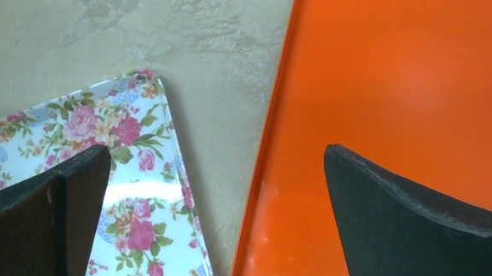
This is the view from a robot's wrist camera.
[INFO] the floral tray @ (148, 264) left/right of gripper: left
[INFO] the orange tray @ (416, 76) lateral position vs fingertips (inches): right 6.4
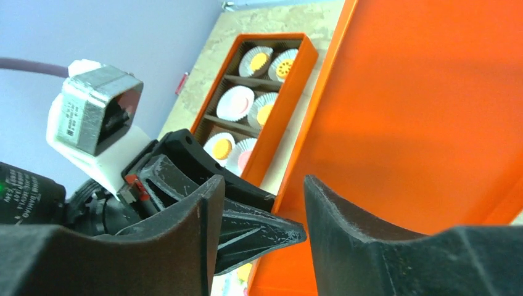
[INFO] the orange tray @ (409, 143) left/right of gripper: right
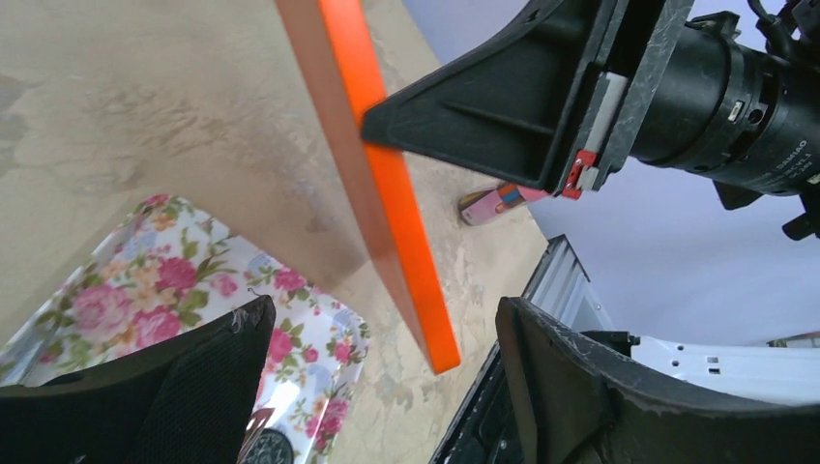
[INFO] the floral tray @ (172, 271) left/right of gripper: left
